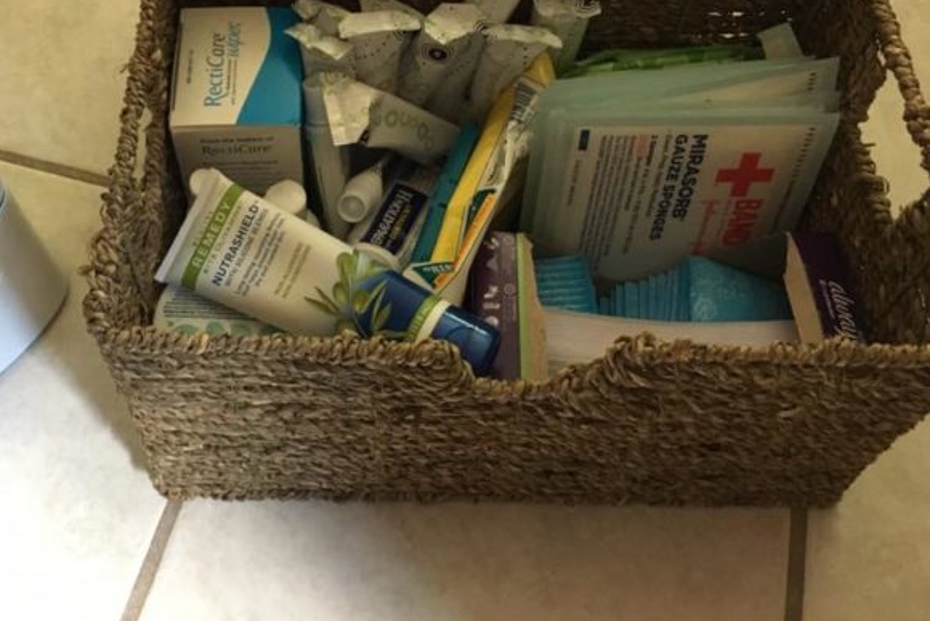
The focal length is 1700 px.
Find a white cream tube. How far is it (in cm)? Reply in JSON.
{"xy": [307, 276], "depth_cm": 78.2}
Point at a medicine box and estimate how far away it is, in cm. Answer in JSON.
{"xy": [238, 95], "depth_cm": 83.1}
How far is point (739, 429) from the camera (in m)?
0.750
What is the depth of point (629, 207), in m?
0.852
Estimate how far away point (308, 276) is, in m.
0.782
